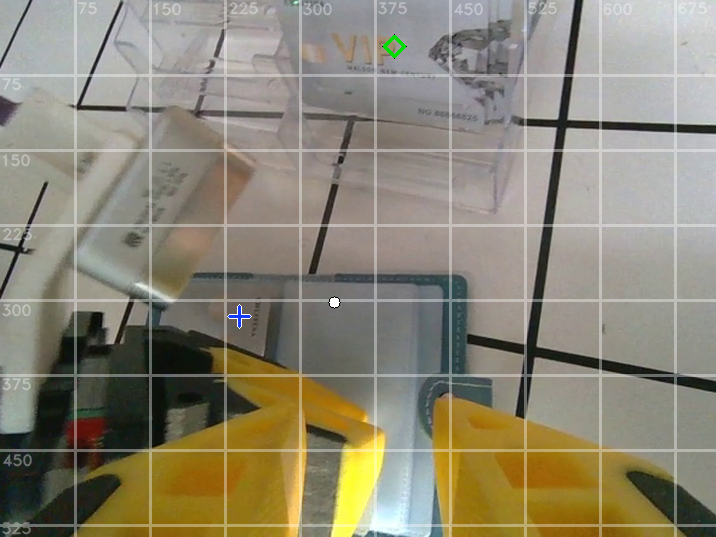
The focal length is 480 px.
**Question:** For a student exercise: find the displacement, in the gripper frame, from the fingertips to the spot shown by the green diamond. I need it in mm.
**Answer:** 12 to the right / 61 up / 128 forward

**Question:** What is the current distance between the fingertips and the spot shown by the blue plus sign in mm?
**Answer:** 139

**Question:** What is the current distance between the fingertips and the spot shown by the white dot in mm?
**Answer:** 117

